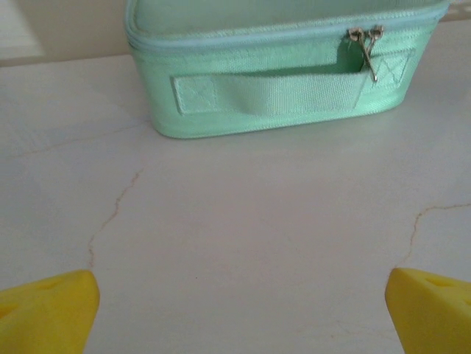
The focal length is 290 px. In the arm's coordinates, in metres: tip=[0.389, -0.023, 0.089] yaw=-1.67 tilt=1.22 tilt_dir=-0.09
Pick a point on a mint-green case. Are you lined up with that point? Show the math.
Mint-green case: pixel (272, 81)
Going straight down, the gripper lands at: (245, 347)
Gap right in the image ≈ 0.026 m
Gap up in the image ≈ 0.154 m
Image right, in the arm's axes = (cos(yaw), sin(yaw)) = (cos(-1.67), sin(-1.67)) = (-0.099, -0.995)
Image up, in the arm's axes = (-sin(yaw), cos(yaw)) = (0.995, -0.099)
Move = gap right × image right + gap up × image up = 0.026 × (-0.099, -0.995) + 0.154 × (0.995, -0.099) = (0.151, -0.041) m
Goal = tip + move = (0.389, -0.023) + (0.151, -0.041) = (0.540, -0.064) m
Length of the move = √(0.151² + (-0.041)²) = 0.156 m
Lined up (within 0.02 m)? 0.156 ≥ 0.02, so no
